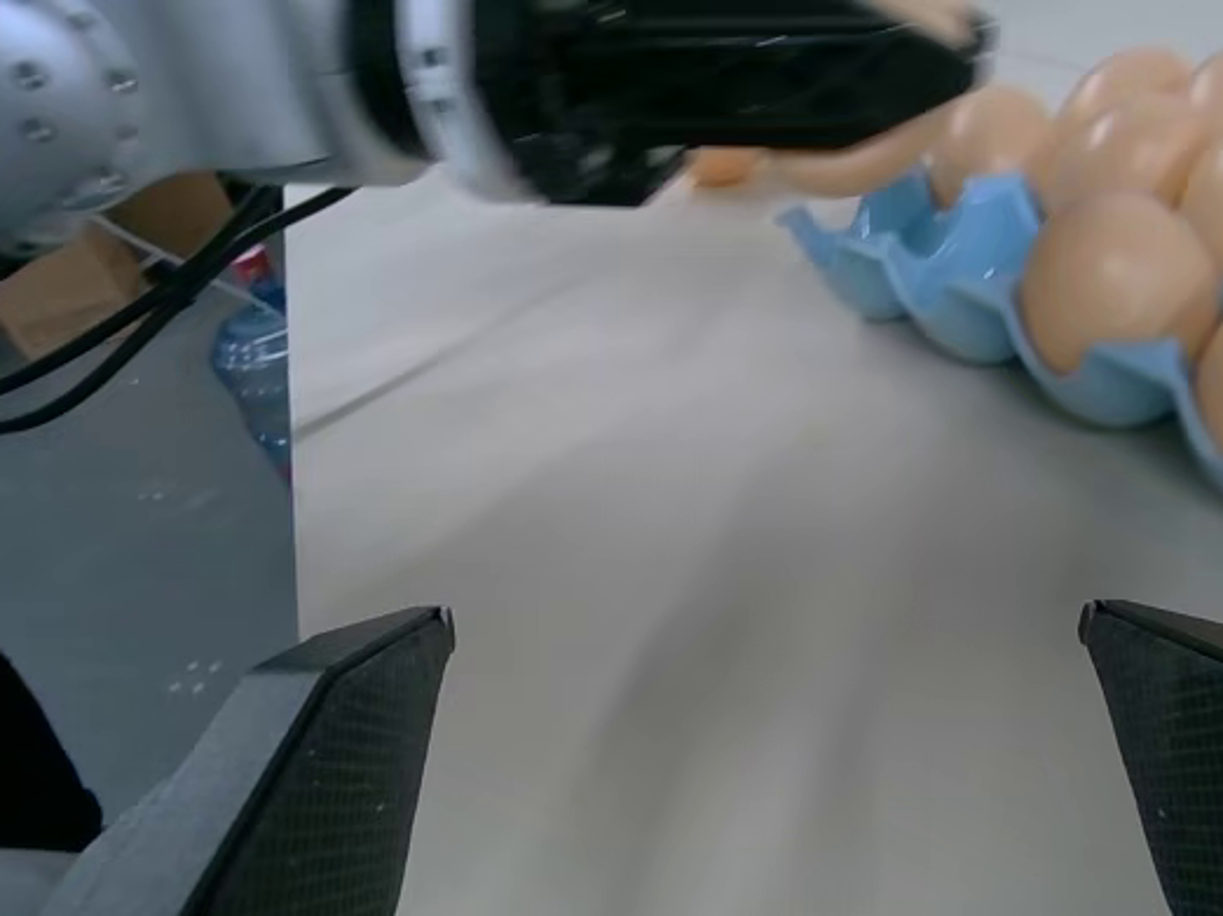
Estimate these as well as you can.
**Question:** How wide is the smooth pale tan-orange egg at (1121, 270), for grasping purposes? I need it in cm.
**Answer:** 4.0

